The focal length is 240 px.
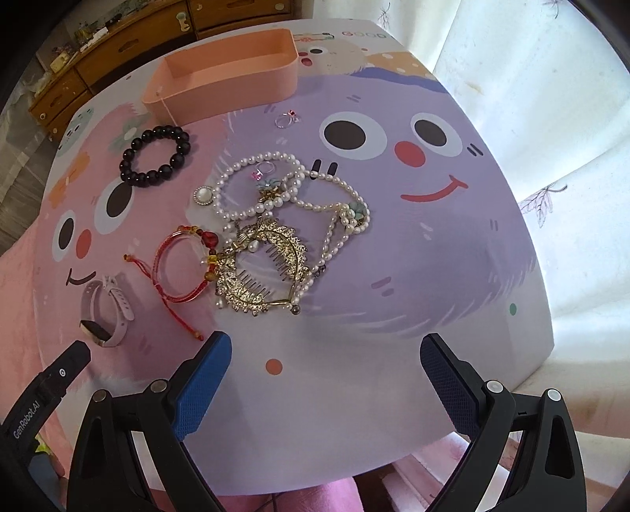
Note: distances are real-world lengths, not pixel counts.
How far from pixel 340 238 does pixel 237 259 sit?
0.09 m

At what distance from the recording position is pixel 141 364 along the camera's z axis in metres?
0.17

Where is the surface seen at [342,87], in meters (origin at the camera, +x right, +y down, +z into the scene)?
(0.026, -0.240, 0.253)

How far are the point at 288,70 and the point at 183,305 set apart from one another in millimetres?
265

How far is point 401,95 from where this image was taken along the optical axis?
0.27 metres

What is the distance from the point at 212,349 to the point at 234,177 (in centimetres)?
17.5

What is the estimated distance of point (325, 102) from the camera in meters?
0.24

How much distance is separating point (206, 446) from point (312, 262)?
0.653ft

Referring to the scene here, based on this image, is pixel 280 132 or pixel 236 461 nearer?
pixel 236 461

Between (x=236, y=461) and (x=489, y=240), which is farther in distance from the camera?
(x=489, y=240)

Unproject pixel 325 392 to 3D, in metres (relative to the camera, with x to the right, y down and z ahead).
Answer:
(0.003, 0.101, 0.185)

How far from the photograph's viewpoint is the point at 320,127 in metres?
0.23

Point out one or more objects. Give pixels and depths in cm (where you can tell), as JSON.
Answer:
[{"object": "small ring", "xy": [286, 117]}, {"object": "gold hair comb", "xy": [260, 272], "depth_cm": 19.7}, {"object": "red cord bracelet", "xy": [178, 267]}, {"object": "pearl brooch", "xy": [203, 195], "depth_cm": 20.2}, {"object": "black bead bracelet", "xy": [156, 155]}, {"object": "pearl necklace", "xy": [292, 193]}]

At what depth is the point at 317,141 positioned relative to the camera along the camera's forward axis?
0.23 m

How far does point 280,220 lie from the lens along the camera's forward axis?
0.21 metres

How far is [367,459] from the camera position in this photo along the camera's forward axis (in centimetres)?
17.6

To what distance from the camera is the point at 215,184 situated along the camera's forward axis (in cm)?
20.6
